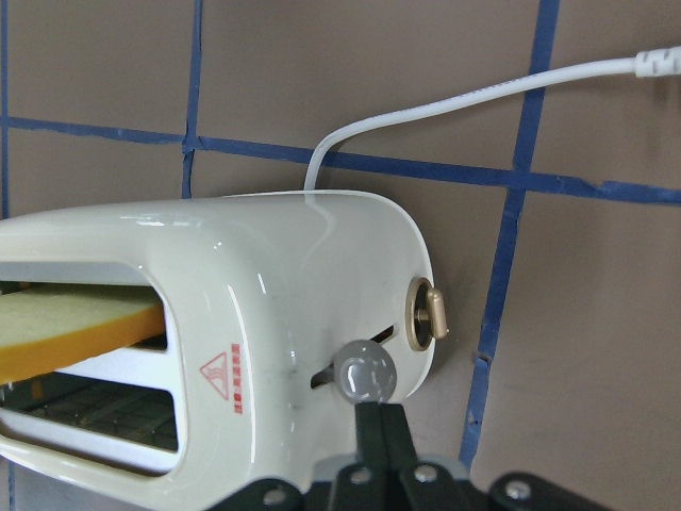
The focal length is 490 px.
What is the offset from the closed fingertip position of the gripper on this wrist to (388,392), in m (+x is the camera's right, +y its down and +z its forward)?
(0.004, -0.010, 0.013)

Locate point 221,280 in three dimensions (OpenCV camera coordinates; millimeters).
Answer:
(-42, 9, 171)

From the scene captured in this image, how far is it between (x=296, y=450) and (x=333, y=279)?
0.215 feet

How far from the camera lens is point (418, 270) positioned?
0.269 m

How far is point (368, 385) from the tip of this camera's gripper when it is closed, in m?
0.018

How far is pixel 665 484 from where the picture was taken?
258 millimetres

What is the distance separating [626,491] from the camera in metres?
0.267

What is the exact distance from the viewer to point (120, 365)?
205mm

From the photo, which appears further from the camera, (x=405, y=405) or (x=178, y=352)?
(x=405, y=405)

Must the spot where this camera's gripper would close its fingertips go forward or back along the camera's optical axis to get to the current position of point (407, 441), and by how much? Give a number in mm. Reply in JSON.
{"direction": "back", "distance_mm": 29}

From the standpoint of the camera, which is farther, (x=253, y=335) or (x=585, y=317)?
(x=585, y=317)

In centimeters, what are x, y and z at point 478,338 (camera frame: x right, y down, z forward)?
(8.1, 4.9, 29.5)

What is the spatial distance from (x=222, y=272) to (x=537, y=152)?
18.6 centimetres

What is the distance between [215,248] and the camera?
6.91 inches

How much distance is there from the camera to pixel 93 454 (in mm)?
222

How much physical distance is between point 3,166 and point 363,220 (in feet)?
1.424

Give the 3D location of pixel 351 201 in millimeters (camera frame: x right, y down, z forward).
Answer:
(5, -29, 266)

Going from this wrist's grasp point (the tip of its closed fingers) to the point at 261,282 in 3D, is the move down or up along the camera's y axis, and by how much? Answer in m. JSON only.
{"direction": "up", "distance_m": 0.048}

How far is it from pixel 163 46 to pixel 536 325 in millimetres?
334

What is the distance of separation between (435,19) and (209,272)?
0.677 feet

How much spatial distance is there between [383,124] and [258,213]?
5.20 inches

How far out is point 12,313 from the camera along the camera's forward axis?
0.207 metres

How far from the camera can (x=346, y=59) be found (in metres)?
0.313

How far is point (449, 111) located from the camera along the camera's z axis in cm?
28.5

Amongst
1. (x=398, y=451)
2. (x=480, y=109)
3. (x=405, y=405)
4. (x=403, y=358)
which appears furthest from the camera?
(x=405, y=405)

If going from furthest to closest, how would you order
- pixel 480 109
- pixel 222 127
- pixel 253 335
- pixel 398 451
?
pixel 222 127, pixel 480 109, pixel 253 335, pixel 398 451
